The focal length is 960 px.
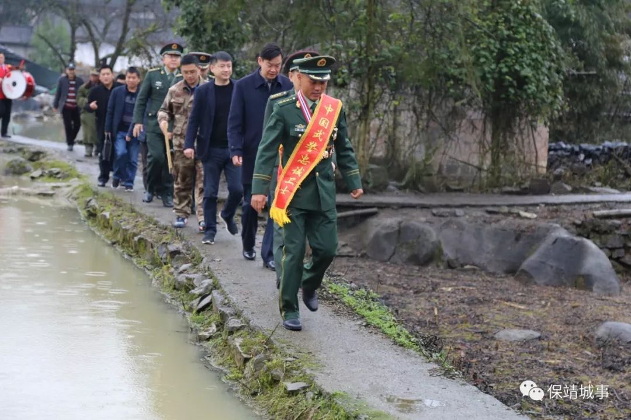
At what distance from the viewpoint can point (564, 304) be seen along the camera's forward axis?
9930 mm

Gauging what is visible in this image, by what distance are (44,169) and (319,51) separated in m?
5.82

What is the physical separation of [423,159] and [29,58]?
40.8 meters

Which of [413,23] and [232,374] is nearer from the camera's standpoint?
[232,374]

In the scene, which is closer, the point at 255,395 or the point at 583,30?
the point at 255,395

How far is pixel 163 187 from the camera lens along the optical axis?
476 inches

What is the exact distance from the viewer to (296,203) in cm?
642

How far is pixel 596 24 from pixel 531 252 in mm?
7355

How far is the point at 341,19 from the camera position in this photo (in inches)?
524

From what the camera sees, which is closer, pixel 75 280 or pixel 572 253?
pixel 75 280

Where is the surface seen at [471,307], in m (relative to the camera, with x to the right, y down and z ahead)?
(1.51, 0.95, 9.30)

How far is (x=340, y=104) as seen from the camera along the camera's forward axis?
666 cm

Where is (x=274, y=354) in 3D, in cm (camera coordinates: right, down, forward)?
(-26, 91, 602)

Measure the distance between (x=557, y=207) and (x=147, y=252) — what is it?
6387 millimetres

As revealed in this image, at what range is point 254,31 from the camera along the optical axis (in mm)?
15445

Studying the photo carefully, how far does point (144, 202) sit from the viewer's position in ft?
40.5

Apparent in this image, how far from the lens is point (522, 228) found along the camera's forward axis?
12297mm

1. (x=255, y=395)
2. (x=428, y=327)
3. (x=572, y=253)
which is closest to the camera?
(x=255, y=395)

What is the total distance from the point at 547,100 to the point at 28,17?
135ft

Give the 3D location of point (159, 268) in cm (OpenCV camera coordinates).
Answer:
(-157, 59, 961)

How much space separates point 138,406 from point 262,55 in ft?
11.7

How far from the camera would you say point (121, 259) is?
406 inches

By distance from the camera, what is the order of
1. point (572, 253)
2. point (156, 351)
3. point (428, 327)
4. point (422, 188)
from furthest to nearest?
point (422, 188), point (572, 253), point (428, 327), point (156, 351)
